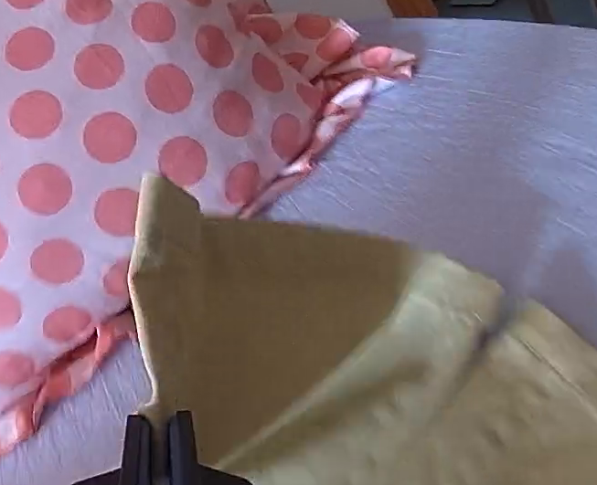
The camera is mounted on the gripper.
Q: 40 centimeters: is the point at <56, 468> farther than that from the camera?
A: No.
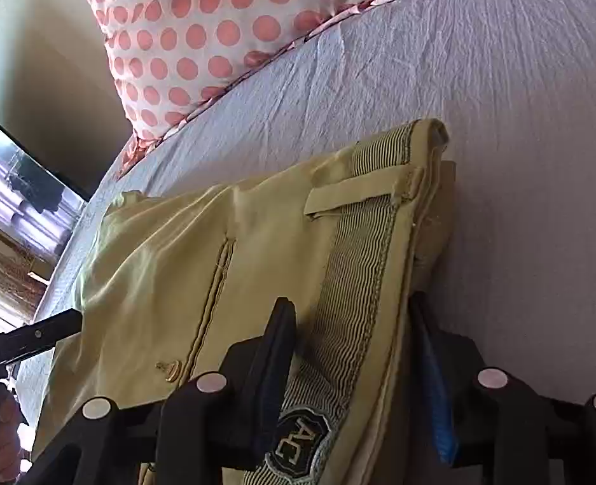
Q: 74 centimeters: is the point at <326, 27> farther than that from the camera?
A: No.
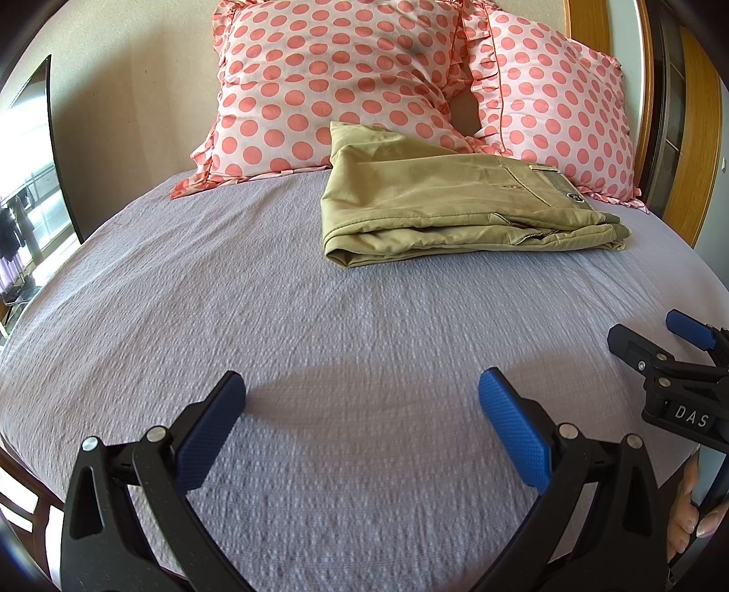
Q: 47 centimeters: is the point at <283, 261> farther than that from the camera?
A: No.
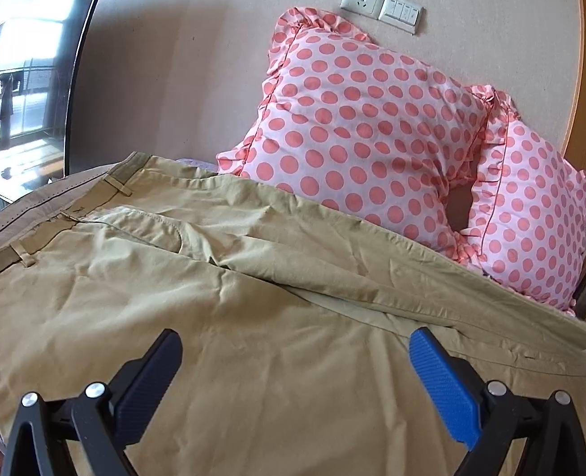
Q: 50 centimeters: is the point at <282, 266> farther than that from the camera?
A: No.
